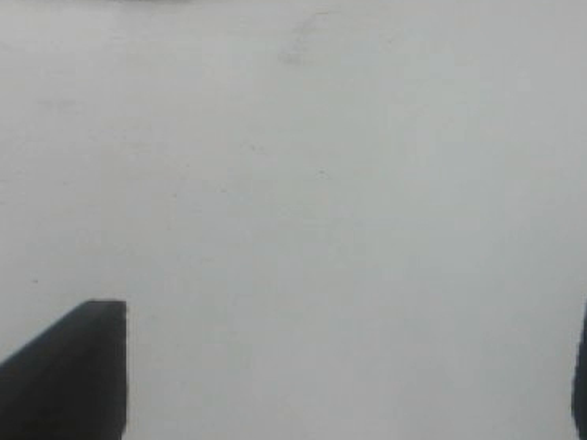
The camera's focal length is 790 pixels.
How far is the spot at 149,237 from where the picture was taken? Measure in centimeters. 42.1 cm
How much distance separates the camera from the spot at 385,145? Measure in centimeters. 45.5 cm
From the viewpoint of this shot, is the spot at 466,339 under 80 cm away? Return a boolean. true
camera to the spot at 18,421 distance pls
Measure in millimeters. 88 mm
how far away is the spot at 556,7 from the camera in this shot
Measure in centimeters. 52.7 cm
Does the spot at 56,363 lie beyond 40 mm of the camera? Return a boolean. true
